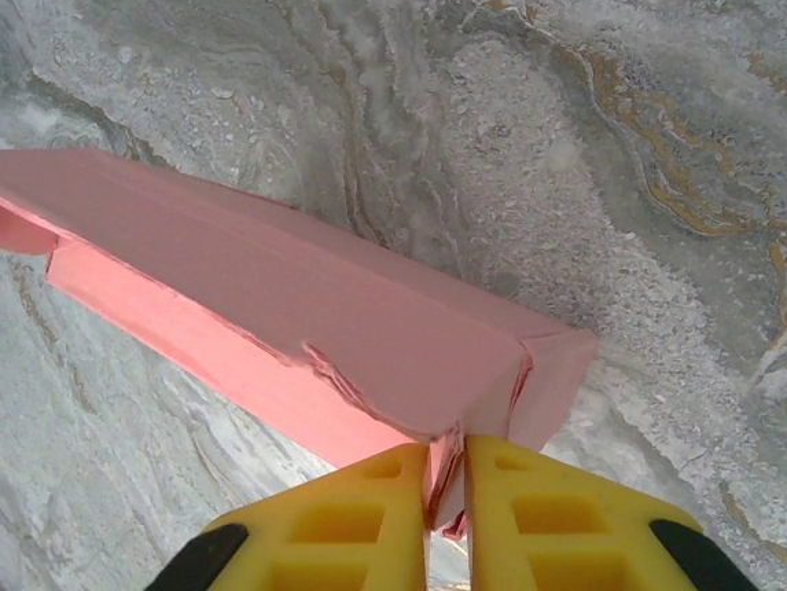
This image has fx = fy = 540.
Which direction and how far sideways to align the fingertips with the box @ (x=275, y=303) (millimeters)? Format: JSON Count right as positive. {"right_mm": -37}
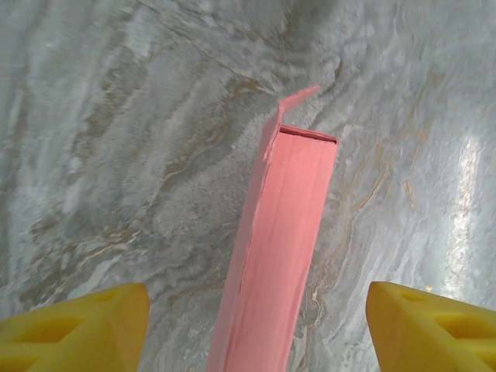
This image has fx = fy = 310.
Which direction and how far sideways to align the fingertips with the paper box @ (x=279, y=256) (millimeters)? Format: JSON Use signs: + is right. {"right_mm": 13}
